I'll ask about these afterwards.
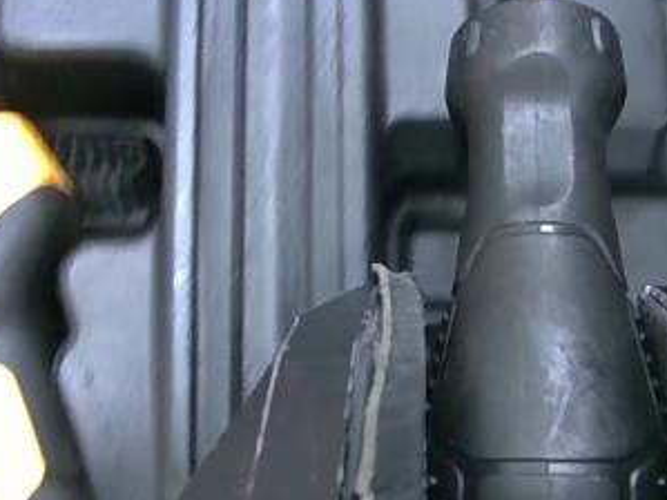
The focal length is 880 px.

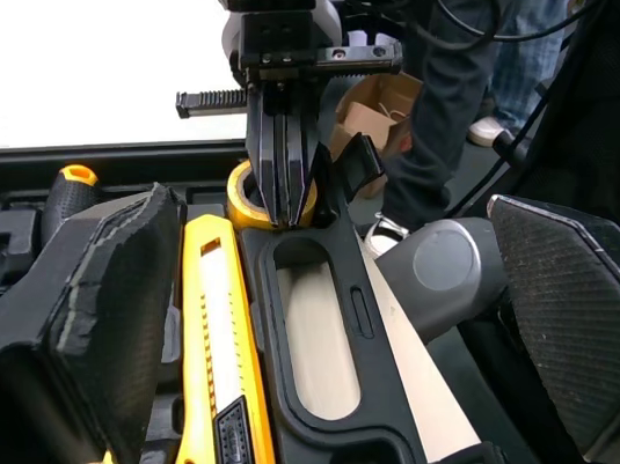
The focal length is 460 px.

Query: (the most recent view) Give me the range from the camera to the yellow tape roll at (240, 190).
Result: It's about 23.2 cm away.
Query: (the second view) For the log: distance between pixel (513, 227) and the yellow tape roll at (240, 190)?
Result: It's about 16.1 cm.
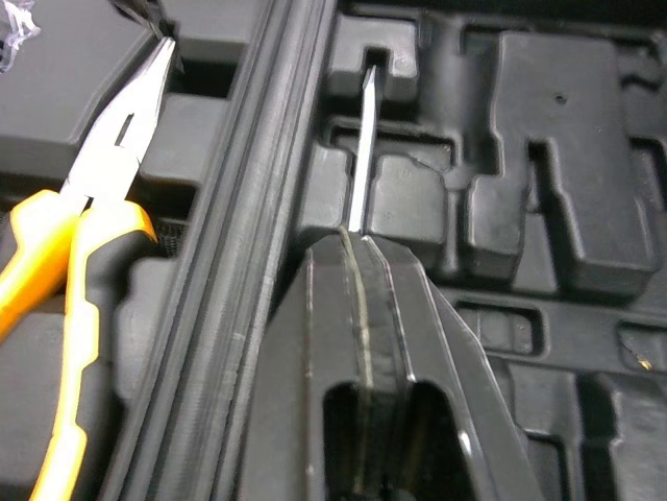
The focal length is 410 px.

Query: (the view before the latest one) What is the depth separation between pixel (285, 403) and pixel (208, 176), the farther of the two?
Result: 8.7 cm, approximately.
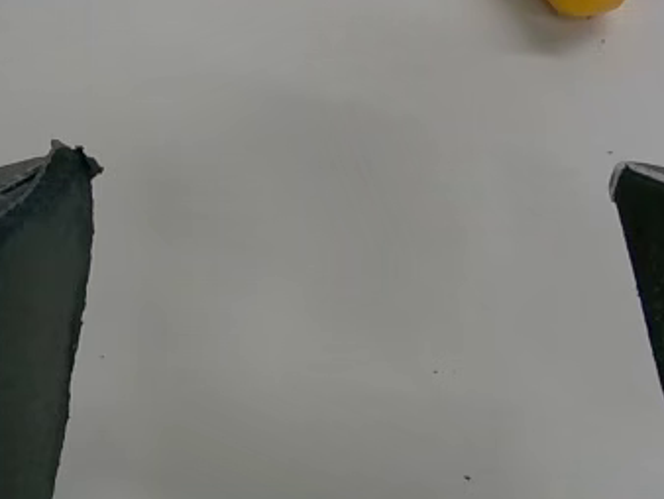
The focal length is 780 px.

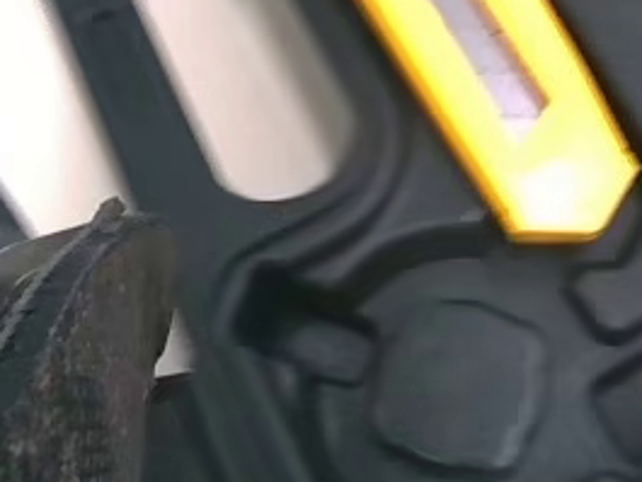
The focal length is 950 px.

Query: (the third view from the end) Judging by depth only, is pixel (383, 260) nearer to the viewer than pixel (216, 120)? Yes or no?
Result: yes
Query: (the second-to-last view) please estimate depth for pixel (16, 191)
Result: About 7.4 cm.
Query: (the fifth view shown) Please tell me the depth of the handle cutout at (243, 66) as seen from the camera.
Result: Somewhere near 20.2 cm.
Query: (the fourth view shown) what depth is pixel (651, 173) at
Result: 9.3 cm from the camera.
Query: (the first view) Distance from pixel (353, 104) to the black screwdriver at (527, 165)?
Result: That's roughly 3.0 cm.
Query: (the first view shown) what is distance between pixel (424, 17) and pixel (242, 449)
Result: Around 7.4 cm.
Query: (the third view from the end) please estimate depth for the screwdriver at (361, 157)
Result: Its depth is about 11.0 cm.
